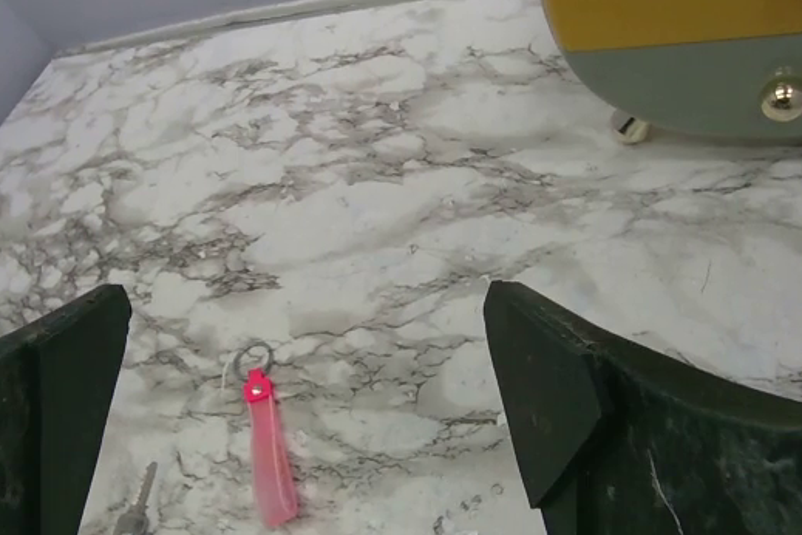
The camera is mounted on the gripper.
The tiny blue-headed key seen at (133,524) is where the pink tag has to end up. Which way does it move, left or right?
left
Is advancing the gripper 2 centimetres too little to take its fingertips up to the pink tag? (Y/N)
Y
